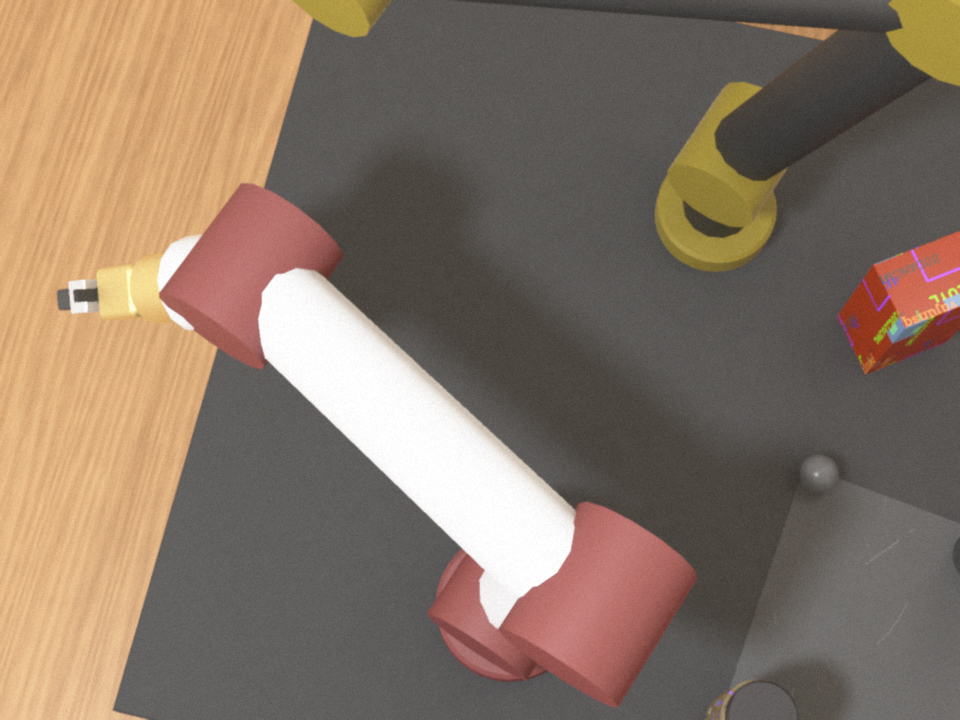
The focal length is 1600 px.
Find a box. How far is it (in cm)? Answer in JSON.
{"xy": [905, 304], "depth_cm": 147.9}
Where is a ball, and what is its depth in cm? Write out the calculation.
Position in the image: (819, 473)
Opposite edges: (805, 460), (831, 486)
Size in the image = √((831 − 805)² + (486 − 460)²) = 37 px
Physical size ≈ 3.5 cm
Distance from the camera = focal length × physical size ÷ size in the image = 1600 × 3.5 ÷ 37 = 151.4 cm
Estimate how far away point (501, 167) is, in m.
1.687
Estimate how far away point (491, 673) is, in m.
1.505
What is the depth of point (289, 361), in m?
1.293
